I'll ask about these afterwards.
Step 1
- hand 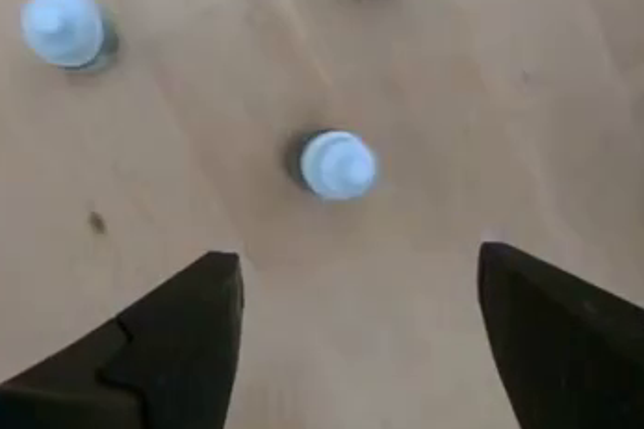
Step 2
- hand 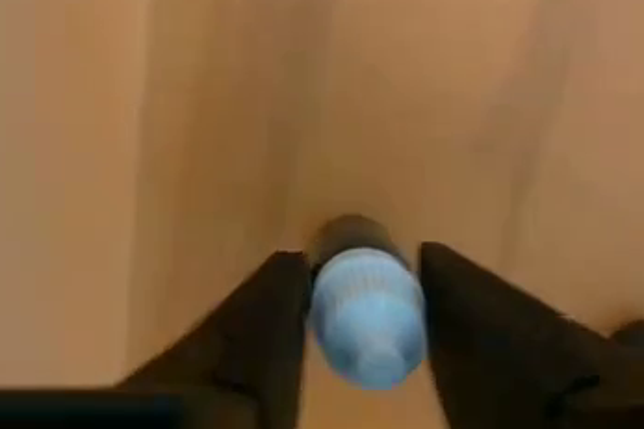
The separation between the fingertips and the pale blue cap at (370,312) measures 0.024 m.
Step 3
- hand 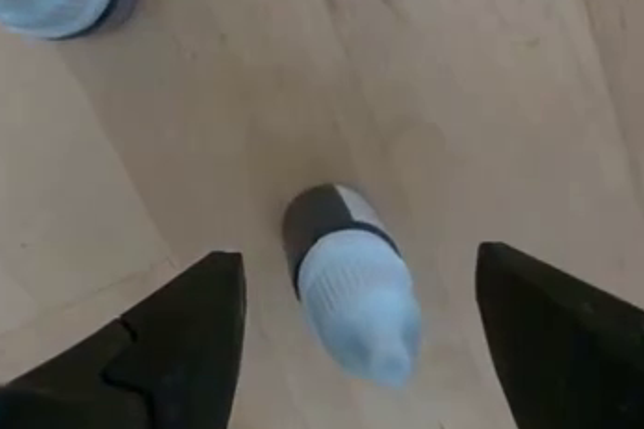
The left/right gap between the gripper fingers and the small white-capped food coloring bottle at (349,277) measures 0.005 m left.
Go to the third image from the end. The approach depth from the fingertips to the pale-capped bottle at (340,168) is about 0.042 m.
